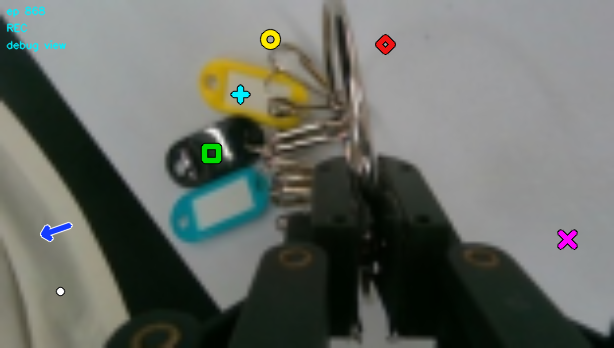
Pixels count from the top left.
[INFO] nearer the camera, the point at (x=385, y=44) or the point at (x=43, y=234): point at (x=385, y=44)
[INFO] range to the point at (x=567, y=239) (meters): 0.152
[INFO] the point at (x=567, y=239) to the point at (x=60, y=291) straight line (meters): 0.290
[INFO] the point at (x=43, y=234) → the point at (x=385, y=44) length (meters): 0.251
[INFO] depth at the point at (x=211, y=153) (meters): 0.178
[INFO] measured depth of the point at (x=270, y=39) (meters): 0.173
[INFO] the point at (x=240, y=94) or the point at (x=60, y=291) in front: point at (x=240, y=94)
